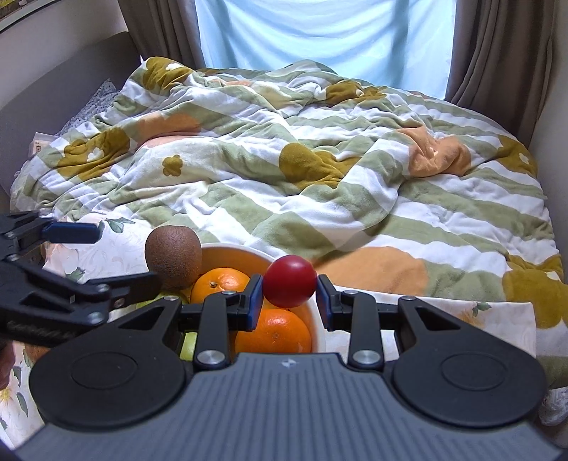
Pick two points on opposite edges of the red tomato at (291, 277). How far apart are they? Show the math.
Real size ≈ 2.9 cm
Opposite edges: (277, 306), (302, 258)
Apparent size = √((302 − 277)² + (306 − 258)²) = 54 px
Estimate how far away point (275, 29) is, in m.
1.100
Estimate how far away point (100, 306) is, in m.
0.103
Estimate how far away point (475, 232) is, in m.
0.467
